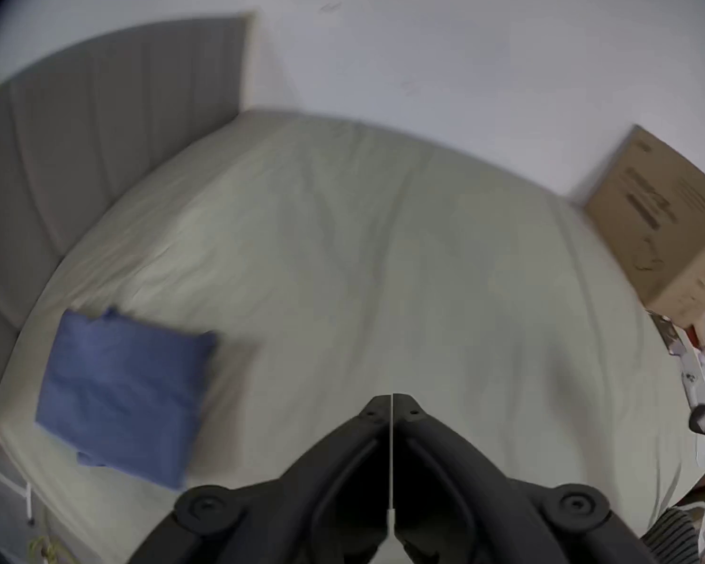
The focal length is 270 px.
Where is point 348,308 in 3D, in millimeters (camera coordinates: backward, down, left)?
(-285, 28, 4)

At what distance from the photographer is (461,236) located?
0.41 m

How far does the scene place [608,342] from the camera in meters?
0.31

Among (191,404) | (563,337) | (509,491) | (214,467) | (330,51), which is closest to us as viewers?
(509,491)

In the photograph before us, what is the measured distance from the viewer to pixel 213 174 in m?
0.43

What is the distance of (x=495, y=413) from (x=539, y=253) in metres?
0.36

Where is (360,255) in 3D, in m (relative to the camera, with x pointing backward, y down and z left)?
(-0.340, -0.033, -0.010)

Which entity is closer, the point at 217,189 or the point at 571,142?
the point at 217,189

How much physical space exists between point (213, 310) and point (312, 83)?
84.2 centimetres

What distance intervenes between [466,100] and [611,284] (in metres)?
0.72

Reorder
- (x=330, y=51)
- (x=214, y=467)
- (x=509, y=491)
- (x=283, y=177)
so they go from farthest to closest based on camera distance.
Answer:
(x=330, y=51)
(x=283, y=177)
(x=214, y=467)
(x=509, y=491)

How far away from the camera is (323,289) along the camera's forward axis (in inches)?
11.67

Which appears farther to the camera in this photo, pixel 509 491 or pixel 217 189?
pixel 217 189

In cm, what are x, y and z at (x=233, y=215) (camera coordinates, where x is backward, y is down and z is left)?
(-35.9, -9.4, 17.2)

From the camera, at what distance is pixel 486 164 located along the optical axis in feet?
2.35

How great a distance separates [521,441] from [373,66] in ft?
3.22

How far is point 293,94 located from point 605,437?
1.16 meters

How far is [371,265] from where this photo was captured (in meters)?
0.33

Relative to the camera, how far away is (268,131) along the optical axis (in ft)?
1.95

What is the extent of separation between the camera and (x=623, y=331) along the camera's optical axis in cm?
33.3

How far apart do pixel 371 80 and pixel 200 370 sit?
2.967 feet

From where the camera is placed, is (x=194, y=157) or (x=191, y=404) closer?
(x=191, y=404)

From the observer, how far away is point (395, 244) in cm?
36.8
